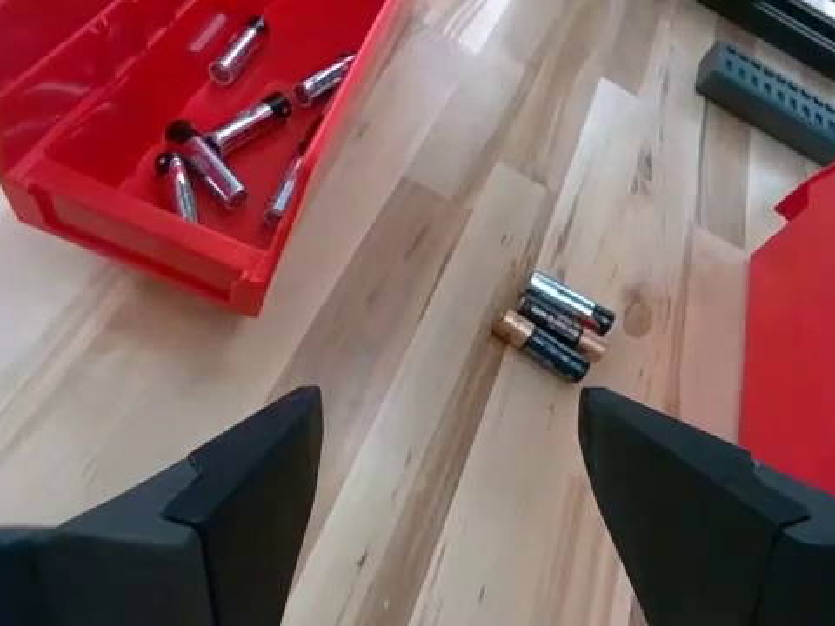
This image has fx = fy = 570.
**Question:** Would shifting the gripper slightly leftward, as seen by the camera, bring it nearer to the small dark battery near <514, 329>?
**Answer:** no

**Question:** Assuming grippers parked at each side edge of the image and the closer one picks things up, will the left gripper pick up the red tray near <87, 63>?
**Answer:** yes

